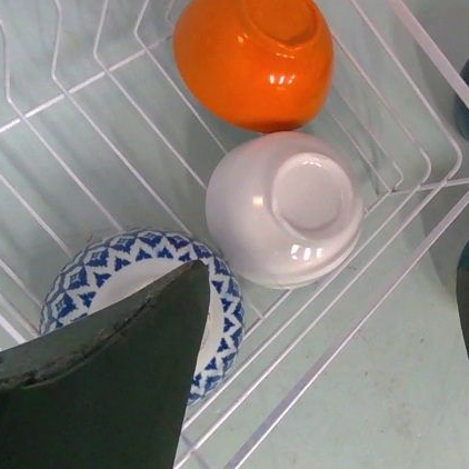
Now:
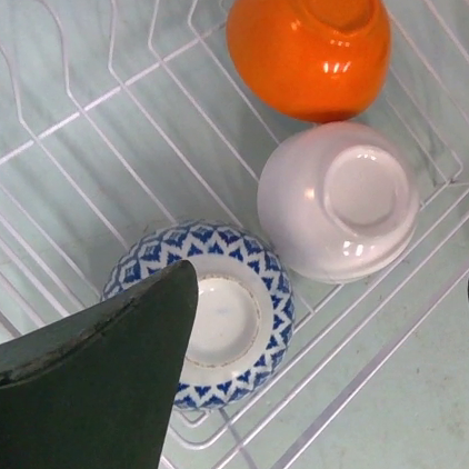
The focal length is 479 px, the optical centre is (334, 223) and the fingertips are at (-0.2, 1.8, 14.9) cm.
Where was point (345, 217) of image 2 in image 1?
[293, 221]
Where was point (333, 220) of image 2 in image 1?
[282, 225]
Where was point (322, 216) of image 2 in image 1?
[271, 221]
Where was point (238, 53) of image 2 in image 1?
[185, 65]
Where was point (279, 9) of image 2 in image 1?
[226, 22]
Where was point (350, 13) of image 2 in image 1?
[295, 28]
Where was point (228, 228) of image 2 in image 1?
[176, 234]
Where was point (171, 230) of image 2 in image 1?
[118, 237]
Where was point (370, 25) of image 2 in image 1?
[314, 39]
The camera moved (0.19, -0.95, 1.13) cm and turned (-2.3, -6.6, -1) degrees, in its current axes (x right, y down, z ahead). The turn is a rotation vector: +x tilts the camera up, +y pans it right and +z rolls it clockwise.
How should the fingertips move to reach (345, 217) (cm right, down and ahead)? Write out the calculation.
Same point in image 1: (293, 221)
Lens distortion: small
Without the rotation = (293, 221) rotated by (2.3, 6.6, 1) degrees = (348, 202)
Shift in y = 202 - 217 = -15 px
Pixels from centre = 202 - 223 = -21 px
Depth = (focal length * move down - pixels from centre * move ahead) / shift = (479 * (-0.95) - (-21) * 1.13) / (-15) = (-455.05 - (-23.73)) / (-15) = -431.32 / (-15) = 28.8 cm
Right of the camera = (x - centre x) * depth / focal length = (345 - 334) * 28.8 / 479 = 0.7 cm
Down from the camera = (y - centre y) * depth / focal length = (217 - 223) * 28.8 / 479 = -0.4 cm
Offset = (right, down, depth) - fingertips = (0.7, -0.4, 28.8) - (-0.2, 1.8, 14.9) = (0.9, -2.2, 13.9) cm
Between the fingers? no
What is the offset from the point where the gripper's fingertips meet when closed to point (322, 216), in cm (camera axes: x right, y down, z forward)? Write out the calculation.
Same point in image 1: (271, 221)
Lens distortion: small
Without the rotation = (271, 221) rotated by (2.3, 6.6, 1) degrees = (327, 201)
Shift in y = 201 - 216 = -15 px
Pixels from centre = 201 - 223 = -22 px
Depth = (focal length * move down - pixels from centre * move ahead) / shift = (479 * (-0.95) - (-22) * 1.13) / (-15) = (-455.05 - (-24.86)) / (-15) = -430.19 / (-15) = 28.7 cm
Right of the camera = (x - centre x) * depth / focal length = (322 - 334) * 28.7 / 479 = -0.7 cm
Down from the camera = (y - centre y) * depth / focal length = (216 - 223) * 28.7 / 479 = -0.4 cm
Offset = (right, down, depth) - fingertips = (-0.7, -0.4, 28.7) - (-0.2, 1.8, 14.9) = (-0.5, -2.2, 13.8) cm
Between the fingers? no
